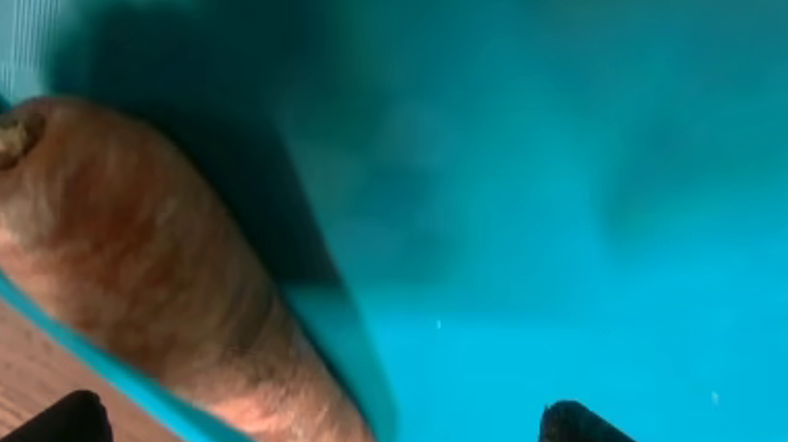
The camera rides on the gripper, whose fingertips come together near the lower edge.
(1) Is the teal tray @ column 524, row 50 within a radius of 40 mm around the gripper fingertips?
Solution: no
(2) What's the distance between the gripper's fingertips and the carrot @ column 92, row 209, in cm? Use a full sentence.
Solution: The carrot @ column 92, row 209 sits 4 cm from the gripper's fingertips.
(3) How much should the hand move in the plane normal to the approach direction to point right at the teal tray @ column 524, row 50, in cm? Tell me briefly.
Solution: The gripper should go 3 cm right and 5 cm up.
